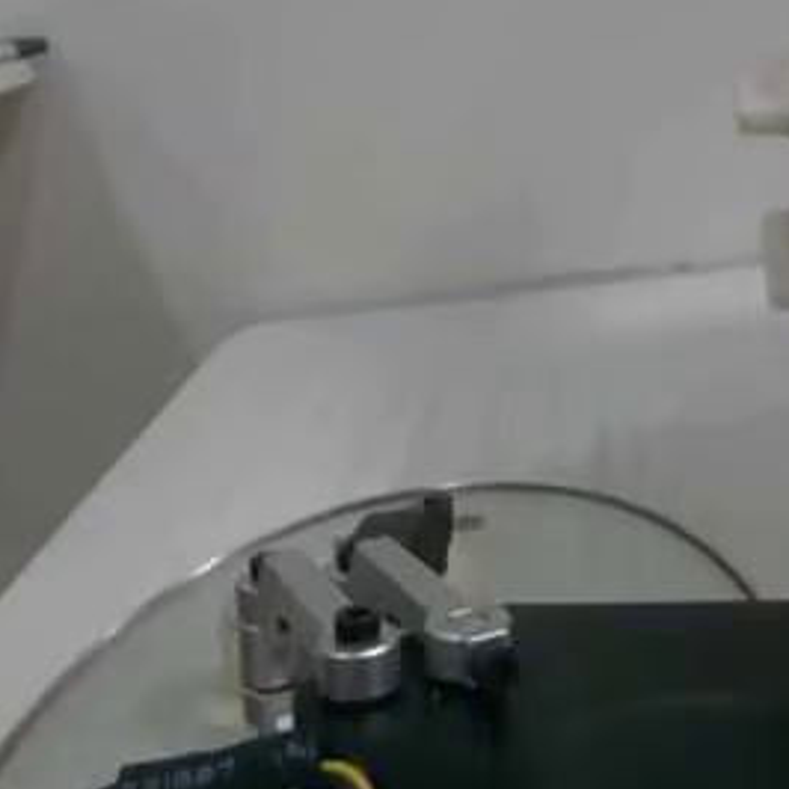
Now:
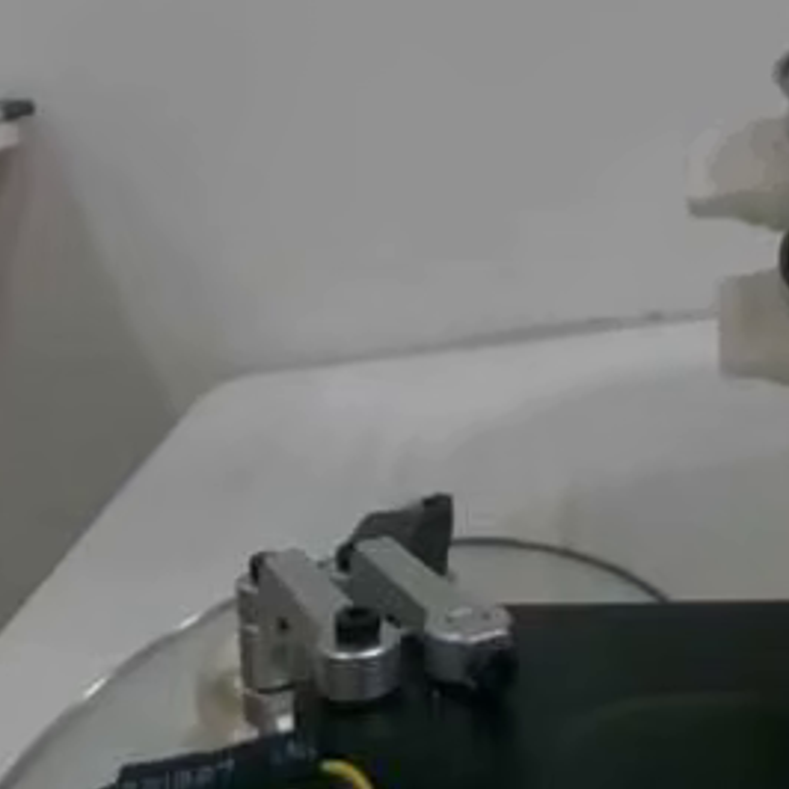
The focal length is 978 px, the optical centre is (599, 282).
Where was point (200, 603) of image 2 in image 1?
[217, 549]
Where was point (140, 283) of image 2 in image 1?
[157, 229]
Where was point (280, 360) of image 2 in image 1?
[299, 308]
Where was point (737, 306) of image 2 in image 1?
[784, 238]
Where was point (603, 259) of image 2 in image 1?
[630, 206]
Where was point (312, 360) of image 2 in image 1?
[332, 308]
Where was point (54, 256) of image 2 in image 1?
[70, 201]
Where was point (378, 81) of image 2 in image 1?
[399, 20]
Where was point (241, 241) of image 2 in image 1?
[259, 186]
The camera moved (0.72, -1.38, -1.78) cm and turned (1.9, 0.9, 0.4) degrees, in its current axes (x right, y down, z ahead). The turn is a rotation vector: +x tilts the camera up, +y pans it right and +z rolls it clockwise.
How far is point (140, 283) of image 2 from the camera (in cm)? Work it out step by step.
Same point in image 1: (157, 229)
Lens distortion: small
Without the rotation = (157, 229) rotated by (-1.9, -0.9, -0.4) degrees = (139, 264)
Parallax in y = 264 - 283 = -19 px
Pixels from centre = 264 - 282 = -18 px
Depth = (focal length * move down - pixels from centre * move ahead) / parallax = (978 * (-1.38) - (-18) * (-1.78)) / (-19) = (-1349.64 - 32.04) / (-19) = -1381.68 / (-19) = 72.7 cm
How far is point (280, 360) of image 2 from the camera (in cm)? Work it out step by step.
Same point in image 1: (299, 308)
Lens distortion: small
Without the rotation = (299, 308) rotated by (-1.9, -0.9, -0.4) degrees = (282, 343)
Parallax in y = 343 - 360 = -17 px
Pixels from centre = 343 - 282 = 61 px
Depth = (focal length * move down - pixels from centre * move ahead) / parallax = (978 * (-1.38) - 61 * (-1.78)) / (-17) = (-1349.64 - (-108.58)) / (-17) = -1241.06 / (-17) = 73.0 cm
